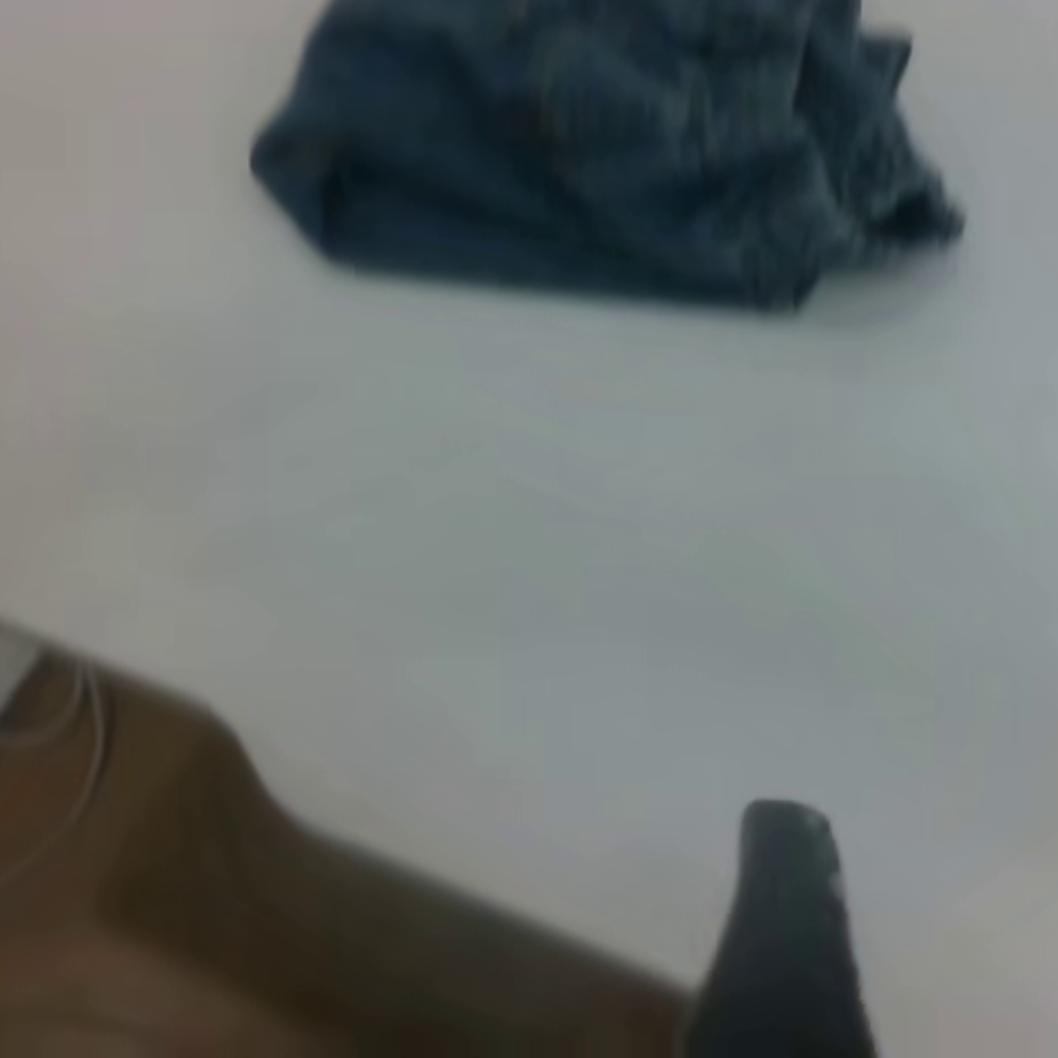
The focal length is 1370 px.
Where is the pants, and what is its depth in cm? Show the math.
Location: (600, 134)
Endpoints: (256, 142), (909, 142)
Span in pixels = 909 − 256 = 653 px
Actual span ≈ 28.0 cm
Distance = focal length × actual span ÷ span in pixels = 1370 × 28.0 ÷ 653 = 58.7 cm
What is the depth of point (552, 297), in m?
0.58
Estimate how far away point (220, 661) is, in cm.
49.7
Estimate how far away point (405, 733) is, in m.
0.48
